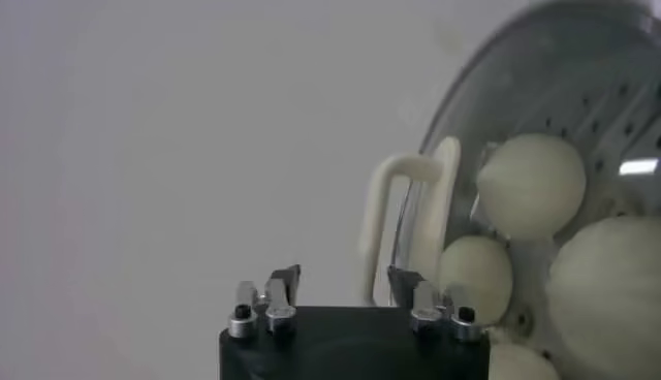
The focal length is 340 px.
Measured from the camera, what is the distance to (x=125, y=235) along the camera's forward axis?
523 mm

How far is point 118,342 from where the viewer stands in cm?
51.5

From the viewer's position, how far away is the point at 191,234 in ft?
1.76

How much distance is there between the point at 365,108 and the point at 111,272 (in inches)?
18.77

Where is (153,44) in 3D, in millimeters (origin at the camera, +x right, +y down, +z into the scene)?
(-282, -231, 532)

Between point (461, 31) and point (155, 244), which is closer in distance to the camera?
point (155, 244)

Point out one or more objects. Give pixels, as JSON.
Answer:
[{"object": "handle", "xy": [376, 223]}, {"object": "baozi", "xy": [533, 185]}]

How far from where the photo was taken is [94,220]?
20.36 inches

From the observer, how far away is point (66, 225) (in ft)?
1.68

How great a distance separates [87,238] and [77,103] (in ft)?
0.68

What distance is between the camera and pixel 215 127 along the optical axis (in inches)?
21.41

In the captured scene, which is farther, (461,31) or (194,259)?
(461,31)

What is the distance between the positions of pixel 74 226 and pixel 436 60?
639 millimetres

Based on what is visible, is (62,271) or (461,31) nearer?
(62,271)

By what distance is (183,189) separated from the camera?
1.763 ft

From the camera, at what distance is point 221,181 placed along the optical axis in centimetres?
54.6

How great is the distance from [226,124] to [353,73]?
8.86 inches

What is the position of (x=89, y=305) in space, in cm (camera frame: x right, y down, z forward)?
(-37.0, 17.3, 51.2)
